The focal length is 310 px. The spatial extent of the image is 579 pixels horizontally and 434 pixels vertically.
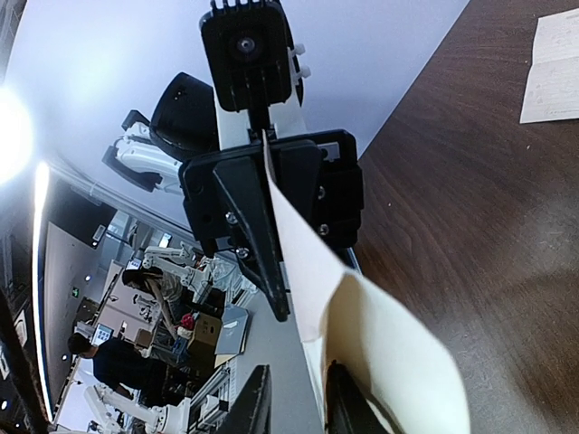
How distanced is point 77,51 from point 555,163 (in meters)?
0.889

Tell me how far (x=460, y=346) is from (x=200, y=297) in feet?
4.239

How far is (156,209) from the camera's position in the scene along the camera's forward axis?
0.734 metres

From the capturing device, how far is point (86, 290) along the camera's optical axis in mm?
3541

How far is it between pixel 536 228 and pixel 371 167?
0.383 metres

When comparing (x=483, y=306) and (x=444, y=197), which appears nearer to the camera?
(x=483, y=306)

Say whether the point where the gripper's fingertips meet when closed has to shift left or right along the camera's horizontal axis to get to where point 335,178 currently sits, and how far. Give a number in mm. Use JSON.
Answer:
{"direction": "right", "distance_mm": 22}

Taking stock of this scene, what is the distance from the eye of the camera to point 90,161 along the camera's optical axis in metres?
0.653

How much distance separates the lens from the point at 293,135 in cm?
17.3

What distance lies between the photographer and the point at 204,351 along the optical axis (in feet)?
8.990

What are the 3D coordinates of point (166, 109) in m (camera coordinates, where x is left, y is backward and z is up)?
(0.093, -0.202, 0.077)

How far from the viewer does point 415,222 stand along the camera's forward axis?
0.411m

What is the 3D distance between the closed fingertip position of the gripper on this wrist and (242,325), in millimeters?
743

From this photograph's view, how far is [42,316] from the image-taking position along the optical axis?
10.618ft

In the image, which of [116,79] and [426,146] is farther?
[116,79]

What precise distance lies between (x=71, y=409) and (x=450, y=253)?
337.6 cm

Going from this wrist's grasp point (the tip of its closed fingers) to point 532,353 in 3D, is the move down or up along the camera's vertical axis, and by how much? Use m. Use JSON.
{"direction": "down", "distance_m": 0.064}

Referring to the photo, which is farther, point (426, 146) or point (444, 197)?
point (426, 146)

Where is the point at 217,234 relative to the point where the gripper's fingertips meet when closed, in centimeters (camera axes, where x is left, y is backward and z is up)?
(4.7, -8.6, 4.3)

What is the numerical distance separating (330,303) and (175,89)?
0.197 metres

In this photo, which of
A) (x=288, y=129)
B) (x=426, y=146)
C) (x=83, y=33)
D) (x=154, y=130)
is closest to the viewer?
(x=288, y=129)

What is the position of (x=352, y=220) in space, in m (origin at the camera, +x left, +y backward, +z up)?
(-0.034, -0.178, -0.003)

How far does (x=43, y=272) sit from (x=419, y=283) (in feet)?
15.440

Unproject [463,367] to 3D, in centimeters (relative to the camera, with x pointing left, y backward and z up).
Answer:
(-16.7, -24.5, -15.0)

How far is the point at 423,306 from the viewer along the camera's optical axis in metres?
0.332

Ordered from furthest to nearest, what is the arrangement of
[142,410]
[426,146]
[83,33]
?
[142,410] → [83,33] → [426,146]

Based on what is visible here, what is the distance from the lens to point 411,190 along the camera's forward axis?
45.1 centimetres
